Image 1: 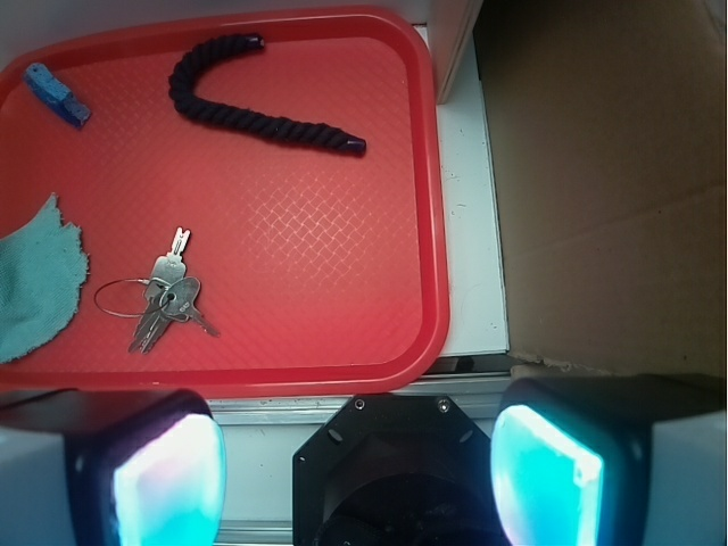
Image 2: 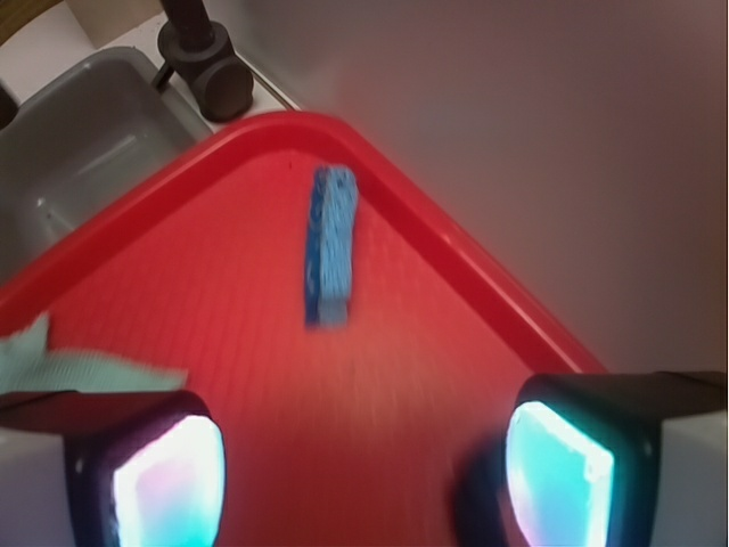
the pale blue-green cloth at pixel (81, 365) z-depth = 21.4 centimeters.
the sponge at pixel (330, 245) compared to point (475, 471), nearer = Point (475, 471).
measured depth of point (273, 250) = 23.8 centimeters.
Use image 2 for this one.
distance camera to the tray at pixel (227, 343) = 21.7 centimeters.
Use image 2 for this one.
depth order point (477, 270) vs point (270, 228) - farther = Point (270, 228).
